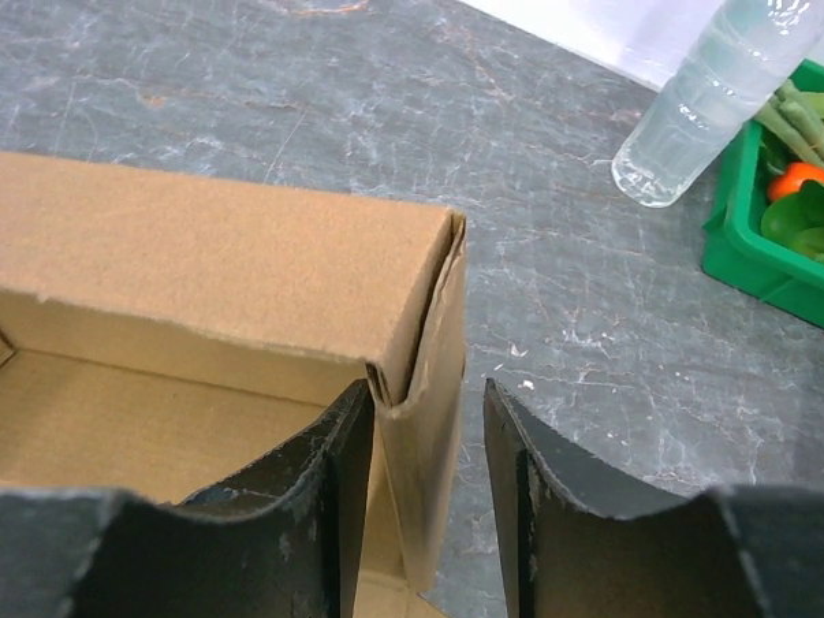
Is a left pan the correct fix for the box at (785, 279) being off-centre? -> No
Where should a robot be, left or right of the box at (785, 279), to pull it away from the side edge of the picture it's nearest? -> Left
